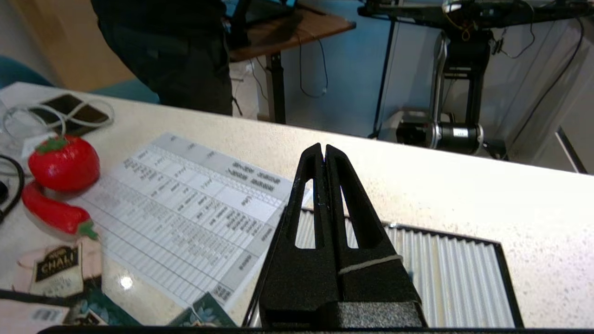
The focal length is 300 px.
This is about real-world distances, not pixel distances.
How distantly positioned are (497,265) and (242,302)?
0.747 ft

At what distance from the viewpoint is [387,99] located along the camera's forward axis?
1.72 metres

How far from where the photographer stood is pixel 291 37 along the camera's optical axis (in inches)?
38.80

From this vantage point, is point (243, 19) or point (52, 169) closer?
point (52, 169)

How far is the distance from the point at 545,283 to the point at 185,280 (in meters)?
0.38

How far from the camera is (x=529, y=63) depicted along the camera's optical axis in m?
1.36

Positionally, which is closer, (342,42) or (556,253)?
(556,253)

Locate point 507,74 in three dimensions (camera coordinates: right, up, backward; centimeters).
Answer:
(100.2, 45.6, -141.8)

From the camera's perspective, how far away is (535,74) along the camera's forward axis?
52.94 inches

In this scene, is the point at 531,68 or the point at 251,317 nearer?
the point at 251,317

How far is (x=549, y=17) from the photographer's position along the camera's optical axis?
3.429 ft

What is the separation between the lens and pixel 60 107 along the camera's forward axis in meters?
0.57

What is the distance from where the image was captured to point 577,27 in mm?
1132

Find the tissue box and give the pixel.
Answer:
[417, 273]

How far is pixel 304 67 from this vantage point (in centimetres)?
164.7

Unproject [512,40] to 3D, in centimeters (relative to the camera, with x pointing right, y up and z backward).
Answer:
(94.4, 57.4, -130.8)

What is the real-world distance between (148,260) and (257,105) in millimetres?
1449

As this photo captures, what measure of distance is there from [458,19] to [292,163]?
3.106 ft
